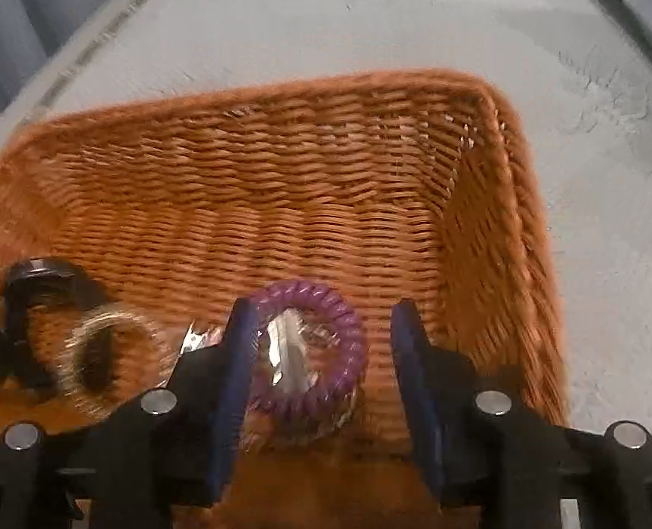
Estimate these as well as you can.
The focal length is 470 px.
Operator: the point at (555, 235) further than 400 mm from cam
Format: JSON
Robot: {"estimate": false}
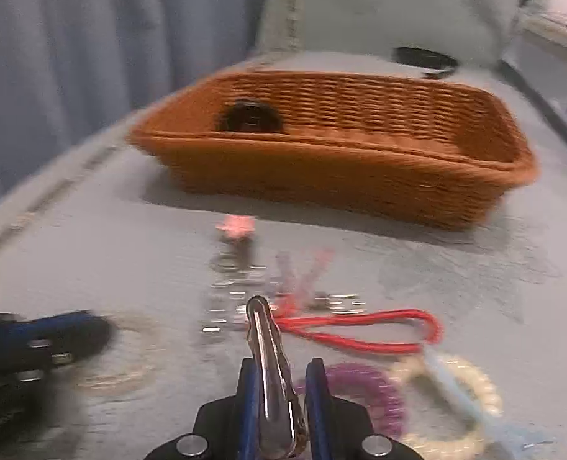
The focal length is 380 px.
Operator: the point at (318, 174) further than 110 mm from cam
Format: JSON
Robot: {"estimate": true}
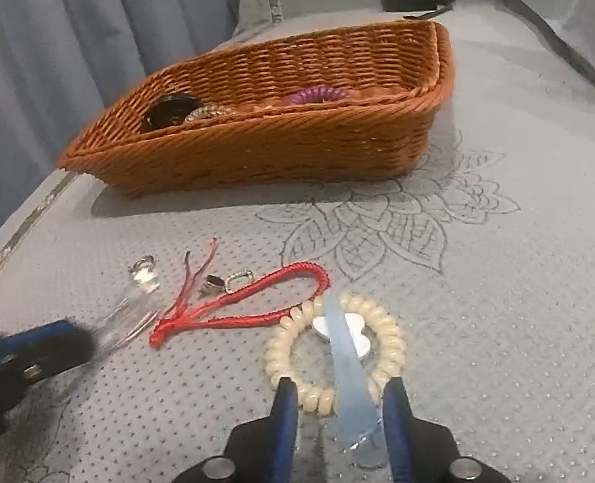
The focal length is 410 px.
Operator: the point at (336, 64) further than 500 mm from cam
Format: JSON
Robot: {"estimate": false}
